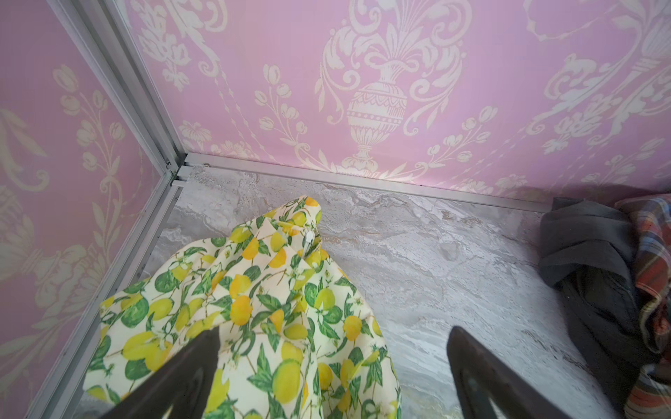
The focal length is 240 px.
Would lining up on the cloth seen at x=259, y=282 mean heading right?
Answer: no
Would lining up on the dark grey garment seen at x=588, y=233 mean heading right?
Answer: yes
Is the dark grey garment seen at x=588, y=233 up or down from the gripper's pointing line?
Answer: down
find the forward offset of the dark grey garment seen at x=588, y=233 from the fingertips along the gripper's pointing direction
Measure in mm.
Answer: about 185 millimetres
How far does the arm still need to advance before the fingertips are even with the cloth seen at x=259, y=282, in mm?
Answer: about 110 millimetres
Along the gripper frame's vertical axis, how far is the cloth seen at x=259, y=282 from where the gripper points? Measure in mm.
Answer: 75 millimetres down
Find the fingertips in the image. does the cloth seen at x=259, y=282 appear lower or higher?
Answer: higher
